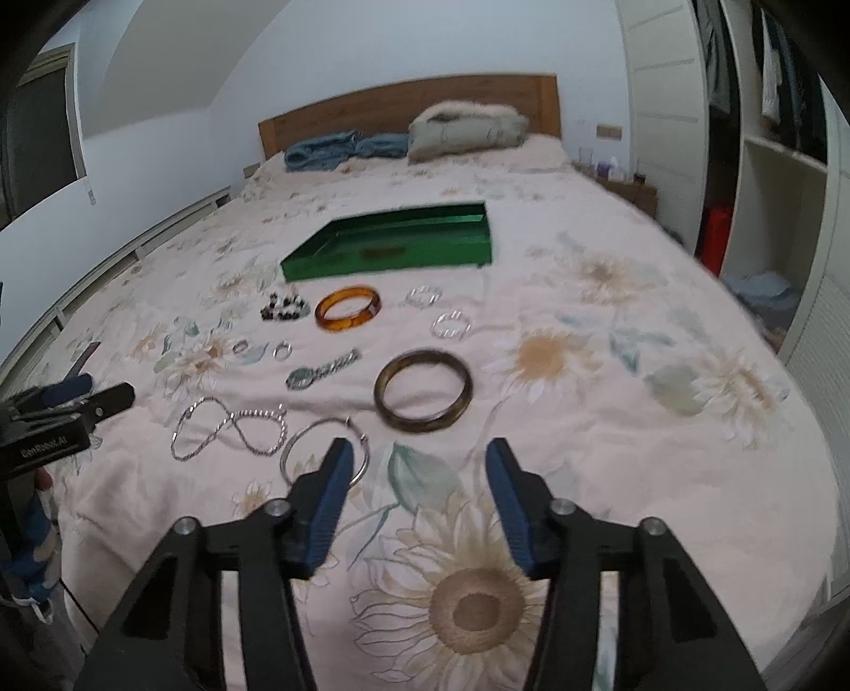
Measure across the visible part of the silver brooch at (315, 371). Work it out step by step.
Actual size ≈ 7.4 cm
Opposite edges: (286, 386), (358, 350)
Size in the image = √((358 - 286)² + (386 - 350)²) = 80 px
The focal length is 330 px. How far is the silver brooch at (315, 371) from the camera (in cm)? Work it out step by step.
Distance from the camera = focal length × actual size / size in the image = 330 × 7.4 / 80 = 30.5 cm
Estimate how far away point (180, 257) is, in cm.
80.5
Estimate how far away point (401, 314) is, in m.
0.338
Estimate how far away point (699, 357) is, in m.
0.213
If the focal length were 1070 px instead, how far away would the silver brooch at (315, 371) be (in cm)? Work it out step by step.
Distance from the camera = focal length × actual size / size in the image = 1070 × 7.4 / 80 = 99.0 cm
